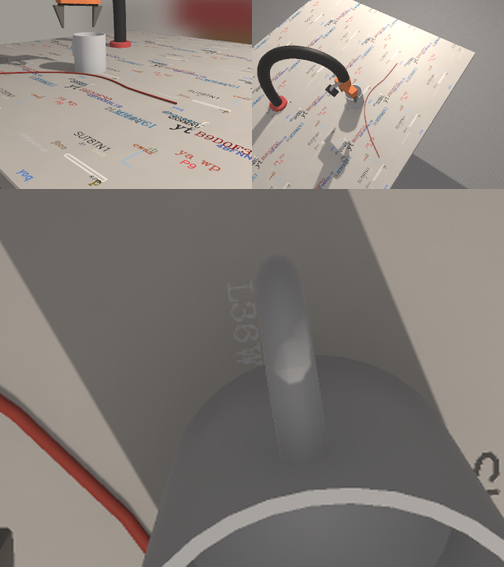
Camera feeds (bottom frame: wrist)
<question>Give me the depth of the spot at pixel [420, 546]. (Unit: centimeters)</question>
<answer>27</answer>
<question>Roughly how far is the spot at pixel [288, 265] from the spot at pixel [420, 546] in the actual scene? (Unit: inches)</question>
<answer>5</answer>
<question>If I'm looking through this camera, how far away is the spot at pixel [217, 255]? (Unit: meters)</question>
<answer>0.25</answer>
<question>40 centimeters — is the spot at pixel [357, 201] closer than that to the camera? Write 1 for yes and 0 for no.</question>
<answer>1</answer>
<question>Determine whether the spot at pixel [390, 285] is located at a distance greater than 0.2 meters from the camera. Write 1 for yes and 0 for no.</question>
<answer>1</answer>
